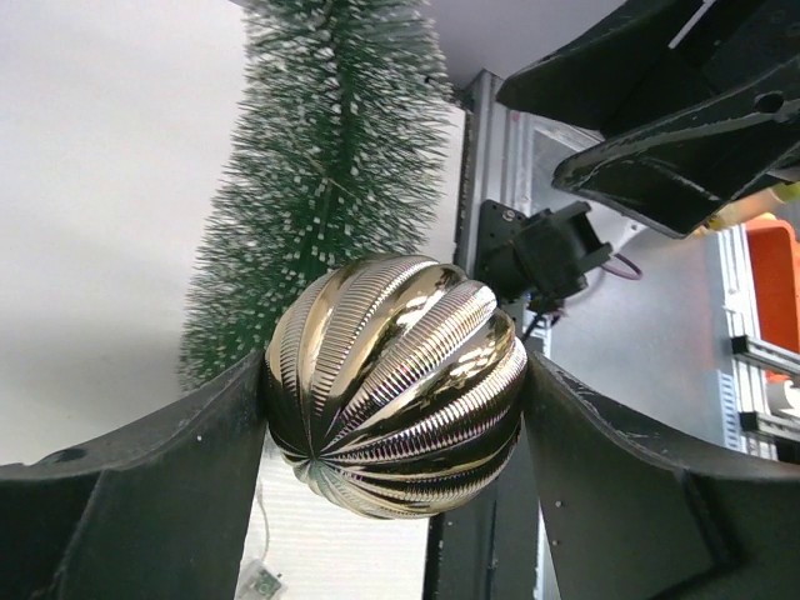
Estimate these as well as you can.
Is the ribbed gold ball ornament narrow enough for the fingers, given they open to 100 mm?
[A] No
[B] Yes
B
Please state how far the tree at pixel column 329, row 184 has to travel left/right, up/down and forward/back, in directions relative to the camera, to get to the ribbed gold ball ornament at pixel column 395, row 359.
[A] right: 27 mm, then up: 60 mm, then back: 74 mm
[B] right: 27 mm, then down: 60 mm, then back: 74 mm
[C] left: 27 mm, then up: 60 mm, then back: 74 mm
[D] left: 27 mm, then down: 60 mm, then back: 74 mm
B
